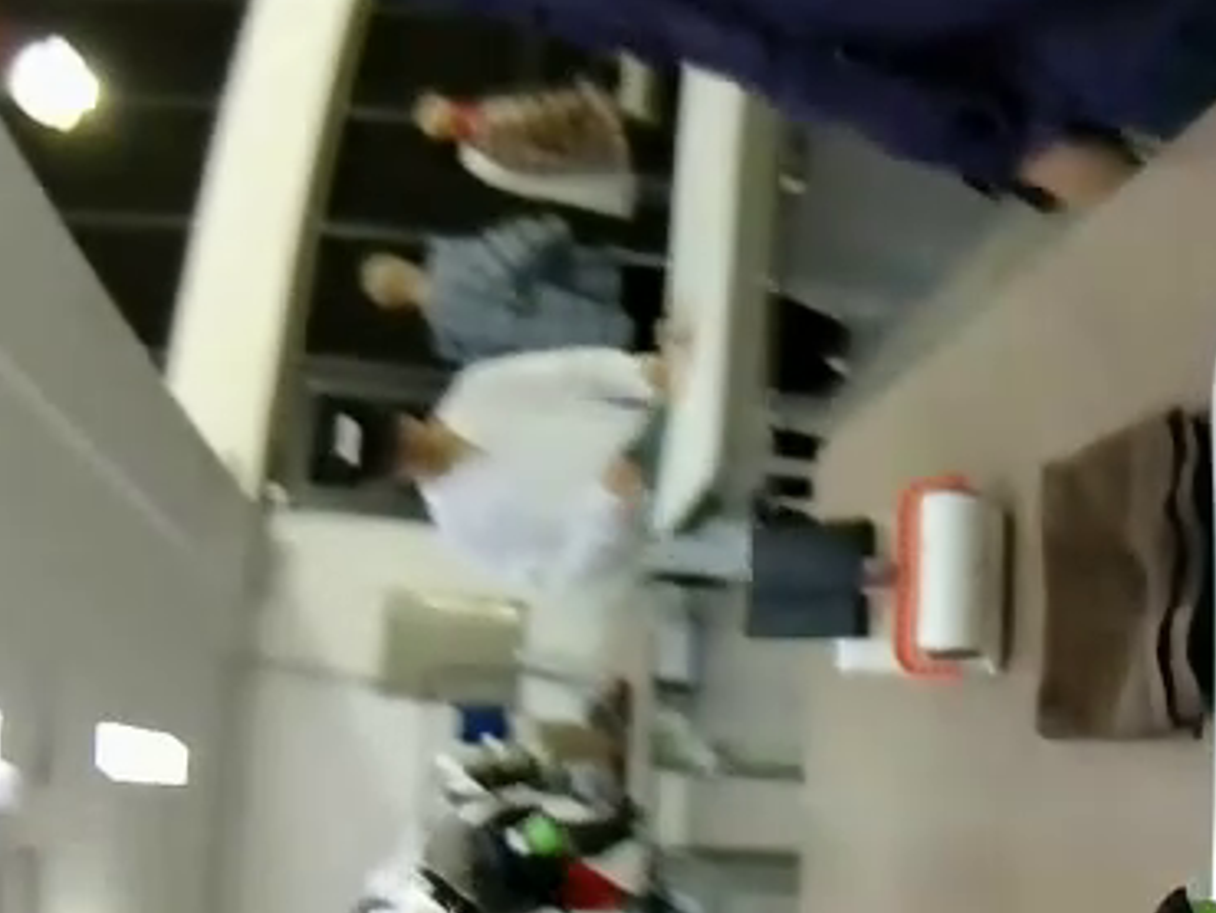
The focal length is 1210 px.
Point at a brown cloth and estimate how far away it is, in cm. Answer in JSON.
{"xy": [1125, 504], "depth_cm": 61.3}
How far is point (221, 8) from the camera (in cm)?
469.6
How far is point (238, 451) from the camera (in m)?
4.979
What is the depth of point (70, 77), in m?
4.190
